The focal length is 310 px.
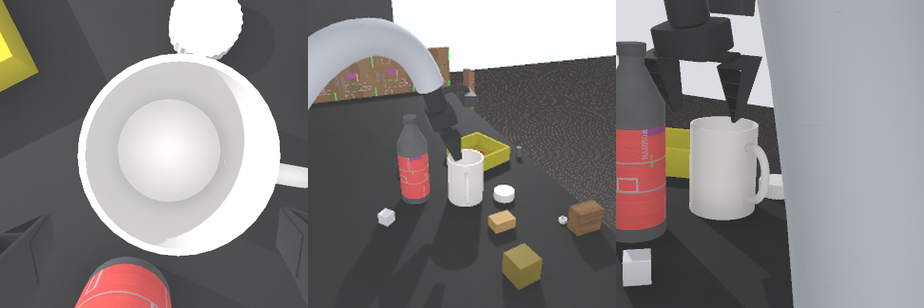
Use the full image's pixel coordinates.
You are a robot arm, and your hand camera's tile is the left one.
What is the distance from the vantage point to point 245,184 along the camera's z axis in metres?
0.155

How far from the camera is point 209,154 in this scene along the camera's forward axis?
0.766 ft

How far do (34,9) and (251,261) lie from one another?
0.255 meters

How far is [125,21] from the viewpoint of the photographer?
9.25 inches

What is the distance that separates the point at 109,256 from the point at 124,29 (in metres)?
0.175

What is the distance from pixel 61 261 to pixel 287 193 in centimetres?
18.5

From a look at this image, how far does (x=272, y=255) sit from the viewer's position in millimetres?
240

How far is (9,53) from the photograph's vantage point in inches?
7.64

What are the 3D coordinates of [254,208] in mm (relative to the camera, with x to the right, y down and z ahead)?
(42, 23, 129)

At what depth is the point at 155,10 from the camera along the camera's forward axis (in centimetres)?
23.5

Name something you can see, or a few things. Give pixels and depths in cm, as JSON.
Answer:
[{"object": "mug", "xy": [181, 155], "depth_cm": 23.4}, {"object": "cap", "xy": [205, 21], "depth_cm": 21.5}]

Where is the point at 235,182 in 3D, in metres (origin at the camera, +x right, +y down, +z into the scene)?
(0.046, 0.016, 0.173)

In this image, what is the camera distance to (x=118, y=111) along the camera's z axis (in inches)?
6.87

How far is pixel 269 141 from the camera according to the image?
0.130 metres
